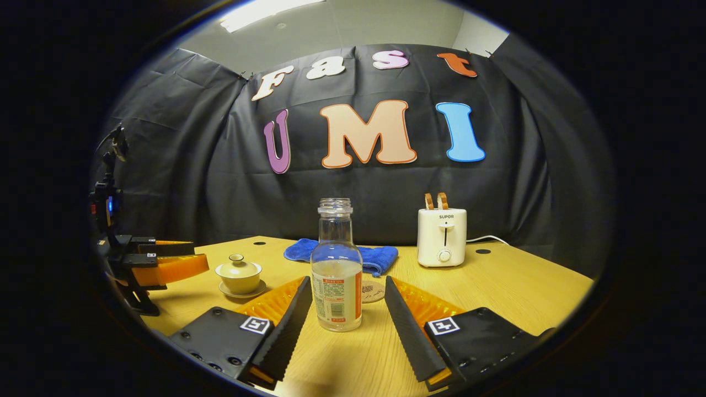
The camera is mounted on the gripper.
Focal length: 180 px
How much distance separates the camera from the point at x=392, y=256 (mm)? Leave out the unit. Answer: 470
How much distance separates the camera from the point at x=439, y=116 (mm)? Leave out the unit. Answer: 582
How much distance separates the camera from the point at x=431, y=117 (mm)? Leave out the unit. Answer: 592
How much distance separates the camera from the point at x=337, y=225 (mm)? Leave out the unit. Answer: 189
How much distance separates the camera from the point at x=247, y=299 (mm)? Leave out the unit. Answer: 231
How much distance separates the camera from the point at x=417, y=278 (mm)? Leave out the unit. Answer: 357
